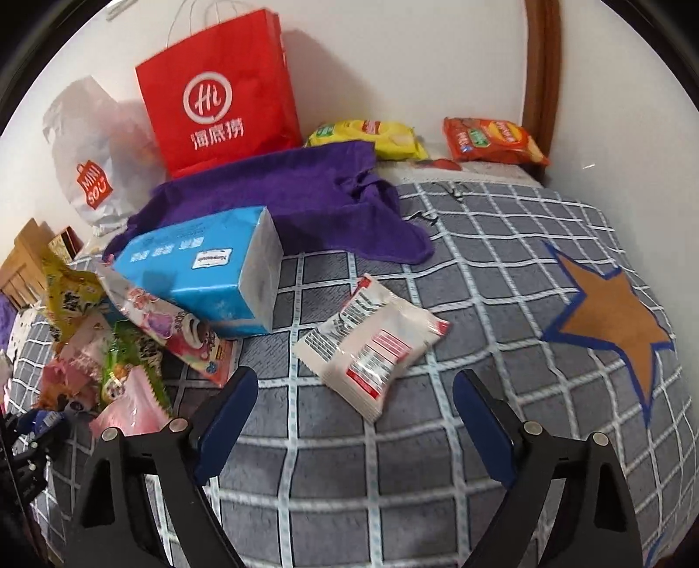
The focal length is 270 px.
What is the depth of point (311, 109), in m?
0.395
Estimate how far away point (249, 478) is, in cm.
10.8
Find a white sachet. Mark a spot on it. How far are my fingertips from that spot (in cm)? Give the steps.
Where the fingertips would meet: pixel (356, 371), depth ≈ 12.9 cm
White sachet: pixel (371, 341), depth ≈ 15.3 cm
Forward = object depth - fingertip depth = 15.3 - 12.9 = 2.4 cm
Right of the fingertips ≈ 0.9 cm
Down from the fingertips ≈ -1.1 cm
Straight-line distance = sqrt(forward^2 + right^2 + down^2) = sqrt(2.4^2 + 0.9^2 + (-1.1)^2) = 2.8 cm
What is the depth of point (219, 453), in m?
0.067
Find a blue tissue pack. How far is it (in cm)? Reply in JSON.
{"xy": [205, 271], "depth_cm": 14.4}
